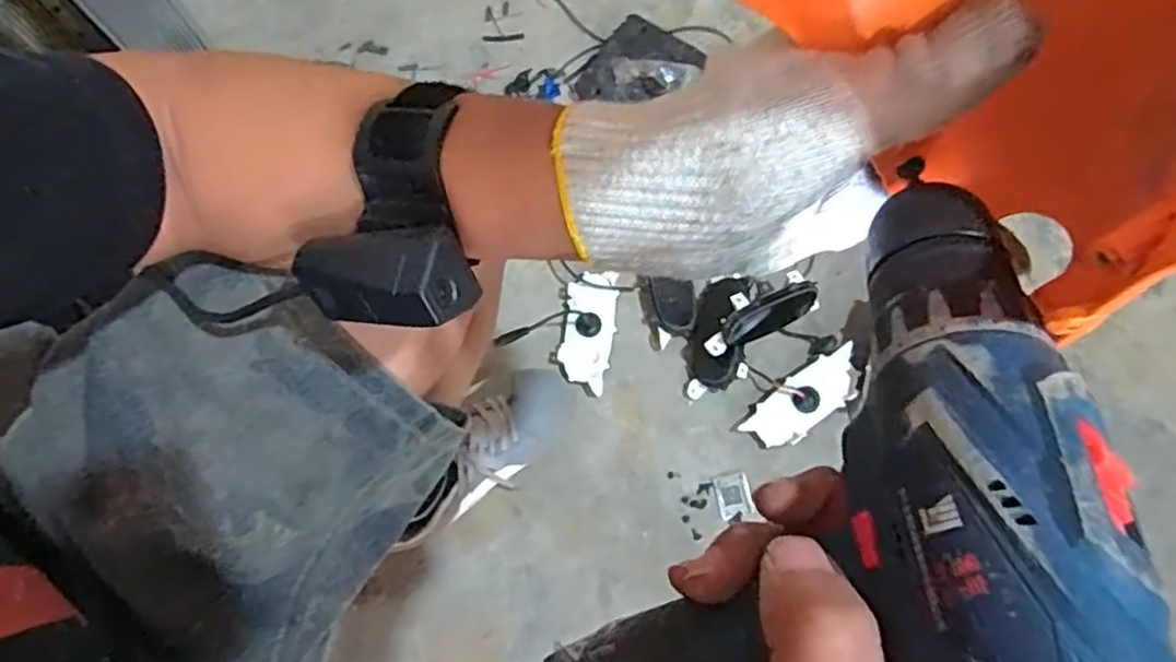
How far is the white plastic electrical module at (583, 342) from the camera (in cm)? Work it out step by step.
Opposite edges: (609, 272), (589, 394)
Real size ~ 14.2 cm
Apparent size = sqrt((609 - 589)**2 + (394 - 272)**2) = 124 px
Focal length ~ 710 px
Depth = focal length * real size / apparent size = 710 * 14.2 / 124 = 81.3 cm
